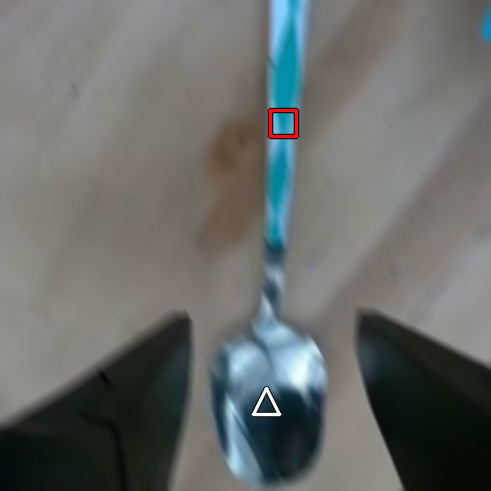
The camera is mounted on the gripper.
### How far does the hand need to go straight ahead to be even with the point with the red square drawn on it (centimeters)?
About 2 centimeters.

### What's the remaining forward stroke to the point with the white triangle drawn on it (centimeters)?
About 1 centimeter.

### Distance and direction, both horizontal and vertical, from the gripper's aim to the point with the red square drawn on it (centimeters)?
Right by 0 centimeters, up by 5 centimeters.

